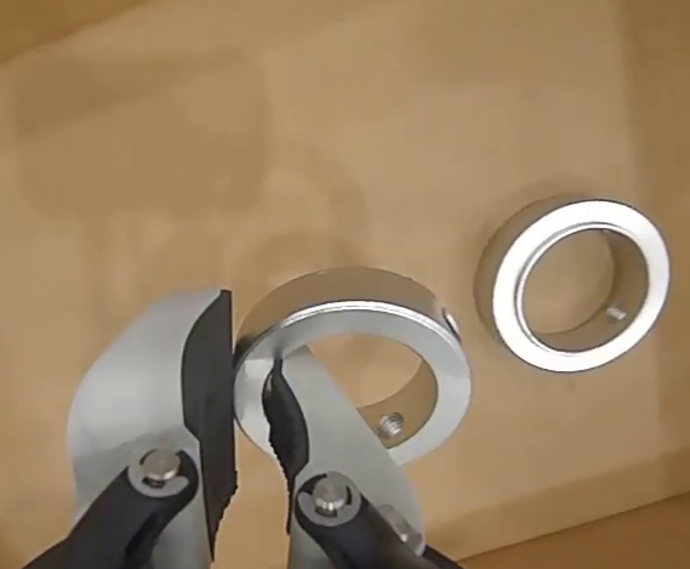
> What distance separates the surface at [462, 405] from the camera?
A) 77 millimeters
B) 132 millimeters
B
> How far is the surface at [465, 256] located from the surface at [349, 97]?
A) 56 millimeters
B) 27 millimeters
A
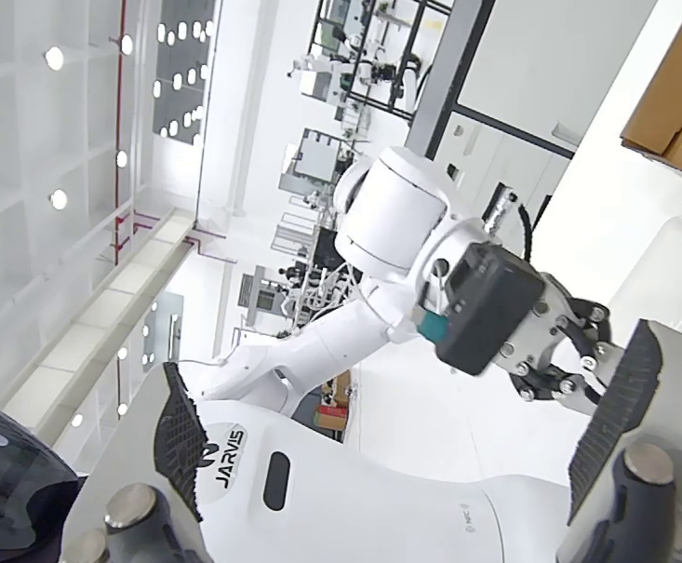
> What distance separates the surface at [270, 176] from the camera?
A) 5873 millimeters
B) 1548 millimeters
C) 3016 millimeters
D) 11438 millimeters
A
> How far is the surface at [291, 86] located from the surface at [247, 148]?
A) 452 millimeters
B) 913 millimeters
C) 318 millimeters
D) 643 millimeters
B
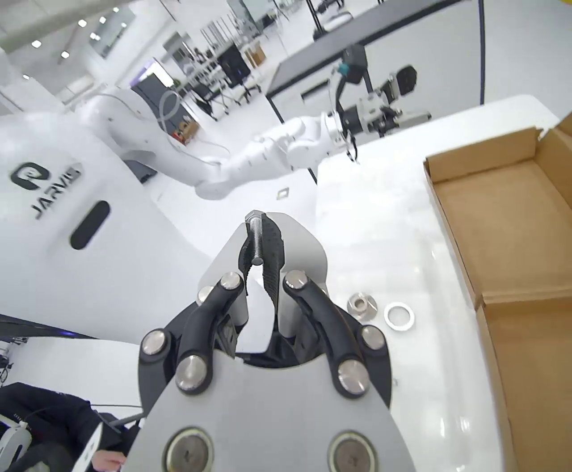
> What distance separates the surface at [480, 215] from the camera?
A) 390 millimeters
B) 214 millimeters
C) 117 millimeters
A
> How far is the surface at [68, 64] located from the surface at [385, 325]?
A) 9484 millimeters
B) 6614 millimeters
B
